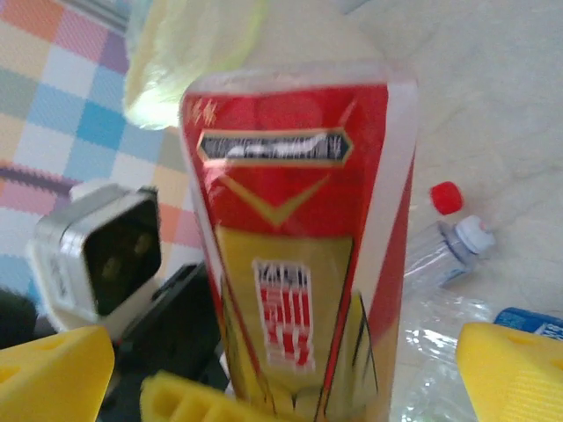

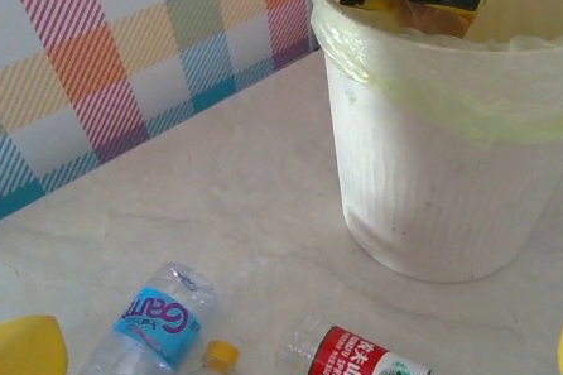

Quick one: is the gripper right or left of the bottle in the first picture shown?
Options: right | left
left
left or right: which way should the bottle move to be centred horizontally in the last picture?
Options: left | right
right
